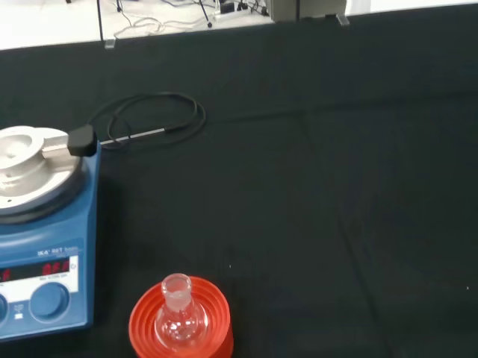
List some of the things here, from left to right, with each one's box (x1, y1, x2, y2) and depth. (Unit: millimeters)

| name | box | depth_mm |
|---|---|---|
| blue hotplate stirrer | [0, 126, 100, 342] | 522 |
| red flask stand | [128, 277, 233, 358] | 412 |
| glass round-bottom flask | [155, 274, 208, 351] | 421 |

